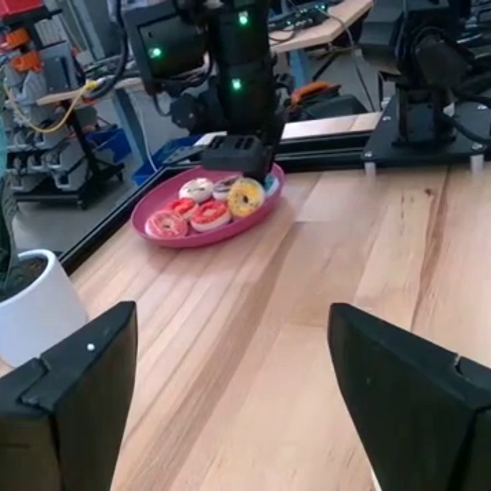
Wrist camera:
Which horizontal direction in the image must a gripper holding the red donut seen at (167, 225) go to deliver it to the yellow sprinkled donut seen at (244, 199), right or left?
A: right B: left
A
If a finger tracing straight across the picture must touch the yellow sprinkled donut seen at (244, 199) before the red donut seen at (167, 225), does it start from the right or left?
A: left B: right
B
